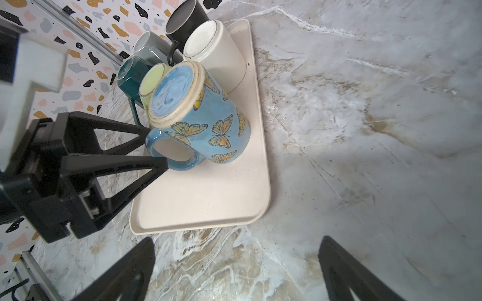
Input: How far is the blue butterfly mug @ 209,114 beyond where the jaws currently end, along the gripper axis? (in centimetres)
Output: 11.5 cm
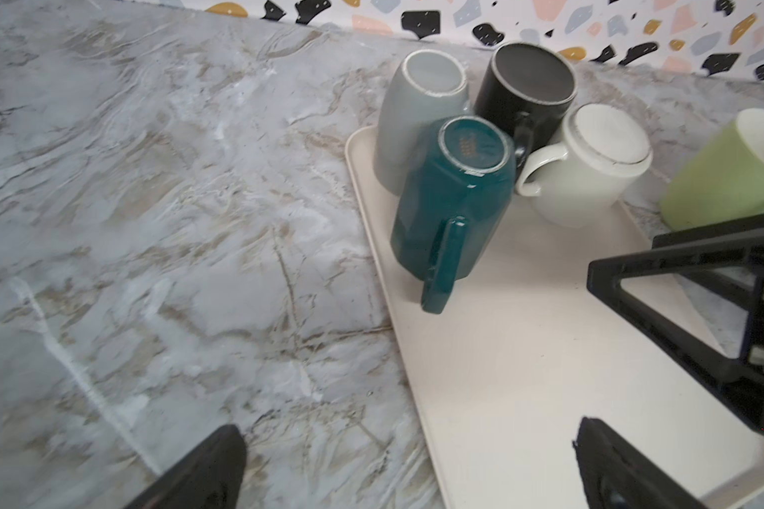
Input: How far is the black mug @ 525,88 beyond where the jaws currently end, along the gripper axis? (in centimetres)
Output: 23.5 cm
